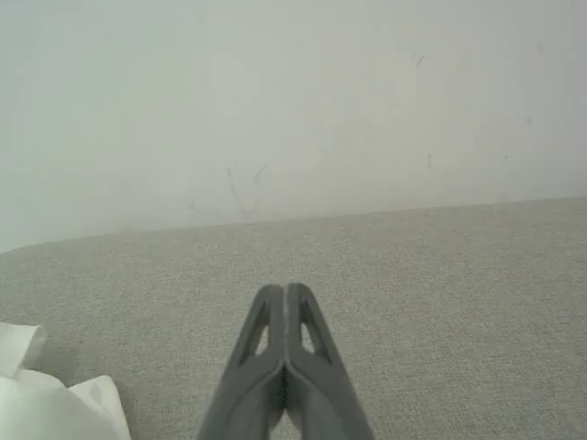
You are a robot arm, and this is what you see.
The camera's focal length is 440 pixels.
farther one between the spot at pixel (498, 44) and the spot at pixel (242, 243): spot at pixel (498, 44)
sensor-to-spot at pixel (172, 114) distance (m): 0.532
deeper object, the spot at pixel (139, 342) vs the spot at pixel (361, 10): spot at pixel (361, 10)
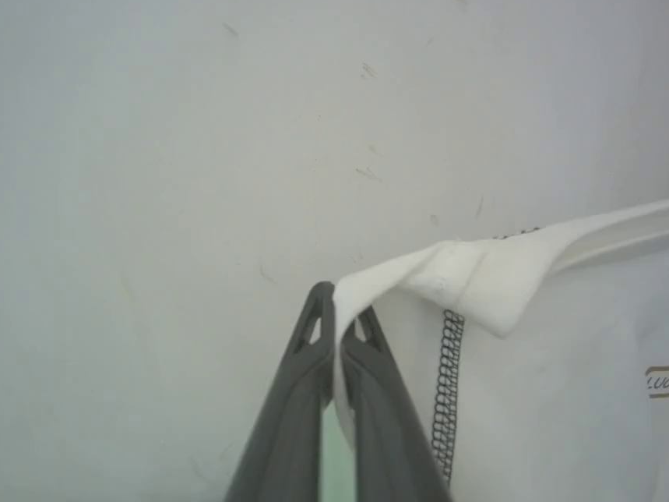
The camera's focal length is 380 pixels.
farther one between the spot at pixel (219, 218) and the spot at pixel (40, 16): spot at pixel (219, 218)
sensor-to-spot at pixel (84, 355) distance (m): 0.371
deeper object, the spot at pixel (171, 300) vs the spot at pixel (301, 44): spot at pixel (171, 300)
